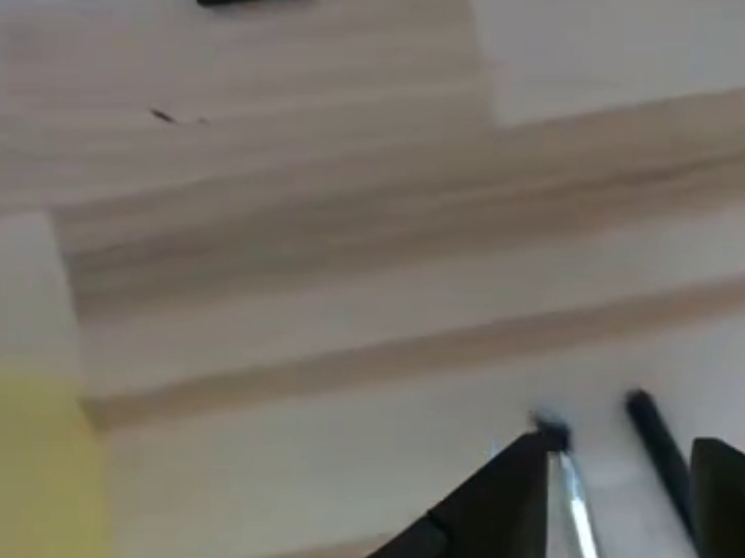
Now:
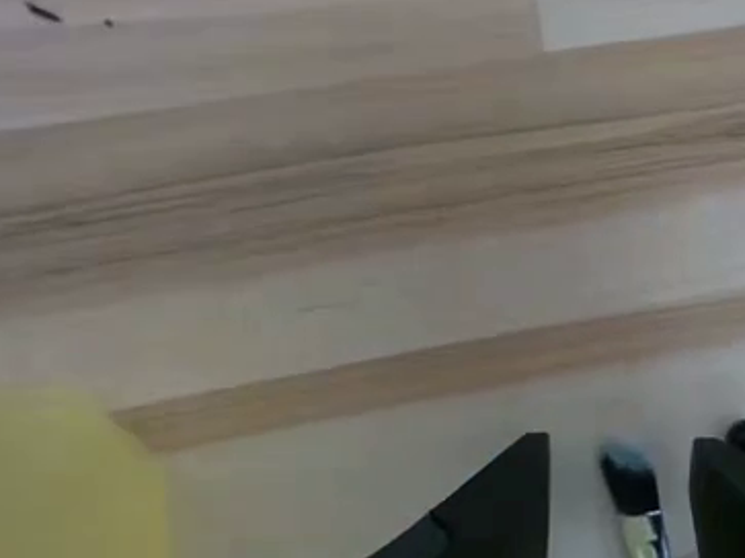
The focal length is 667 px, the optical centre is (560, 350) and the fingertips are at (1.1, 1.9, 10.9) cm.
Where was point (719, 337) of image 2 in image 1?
[632, 329]
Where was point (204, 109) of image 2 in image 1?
[265, 175]
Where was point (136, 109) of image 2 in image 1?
[221, 177]
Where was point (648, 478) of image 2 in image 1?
[566, 429]
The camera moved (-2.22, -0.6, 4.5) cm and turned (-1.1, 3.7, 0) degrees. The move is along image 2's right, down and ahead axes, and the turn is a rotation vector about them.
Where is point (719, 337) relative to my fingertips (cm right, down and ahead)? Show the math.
Same point in image 1: (632, 329)
Lens distortion: small
Corrected for the turn = (632, 329) rotated by (1.1, -3.7, 0) degrees = (589, 316)
Shift in x = 589 - 719 = -130 px
Pixels from centre = 589 - 560 = 29 px
Depth = (focal length · move right - pixels from centre · move ahead) / shift = (667 · (-2.22) - 29 · 4.5) / (-130) = (-1480.74 - 130.5) / (-130) = -1611.24 / (-130) = 12.4 cm
Right of the camera = (x - centre x) · depth / focal length = (719 - 560) · 12.4 / 667 = 3.0 cm
Down from the camera = (y - centre y) · depth / focal length = (337 - 350) · 12.4 / 667 = -0.2 cm
Offset = (right, down, depth) - fingertips = (3.0, -0.2, 12.4) - (1.1, 1.9, 10.9) = (1.9, -2.1, 1.5) cm
Between the fingers? no
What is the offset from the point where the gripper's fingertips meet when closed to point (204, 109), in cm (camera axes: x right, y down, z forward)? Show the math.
Same point in image 1: (265, 175)
Lens distortion: small
Corrected for the turn = (265, 175) rotated by (1.1, -3.7, 0) degrees = (210, 155)
Shift in y = 155 - 109 = 46 px
Pixels from centre = 155 - 350 = -195 px
Depth = (focal length · move down - pixels from centre · move ahead) / shift = (667 · (-0.6) - (-195) · 4.5) / 46 = (-400.2 - (-877.5)) / 46 = 477.3 / 46 = 10.4 cm
Right of the camera = (x - centre x) · depth / focal length = (204 - 560) · 10.4 / 667 = -5.6 cm
Down from the camera = (y - centre y) · depth / focal length = (109 - 350) · 10.4 / 667 = -3.8 cm
Offset = (right, down, depth) - fingertips = (-5.6, -3.8, 10.4) - (1.1, 1.9, 10.9) = (-6.7, -5.7, -0.5) cm
Between the fingers? no
